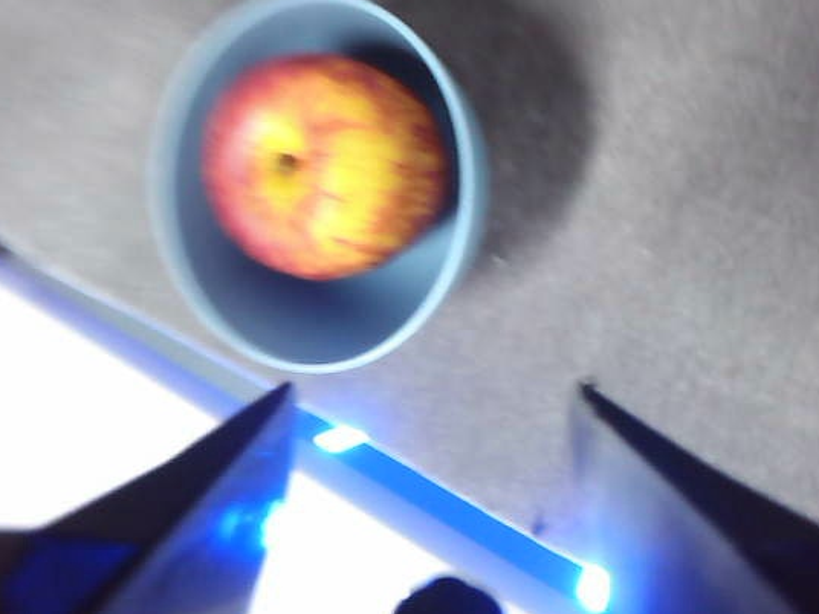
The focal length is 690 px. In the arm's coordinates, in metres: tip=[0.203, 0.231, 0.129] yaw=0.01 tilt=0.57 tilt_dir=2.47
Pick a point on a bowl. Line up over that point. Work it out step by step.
Bowl: pixel (243, 300)
Going straight down, the gripper lands at: (586, 334)
Gap right in the picture ≈ -0.111 m
Gap up in the picture ≈ 0.011 m
Picture right, in the arm's axes = (cos(yaw), sin(yaw)) = (cos(0.01), sin(0.01)) = (1.000, 0.010)
Picture up, in the arm's axes = (-sin(yaw), cos(yaw)) = (-0.010, 1.000)
Move = gap right × picture right + gap up × picture up = -0.111 × (1.000, 0.010) + 0.011 × (-0.010, 1.000) = (-0.111, 0.010) m
Target = tip + move = (0.203, 0.231) + (-0.111, 0.010) = (0.092, 0.241) m
Length of the move = √((-0.111)² + 0.010²) = 0.111 m
Lined up to begin with (within 0.02 m)? 0.111 ≥ 0.02, so no
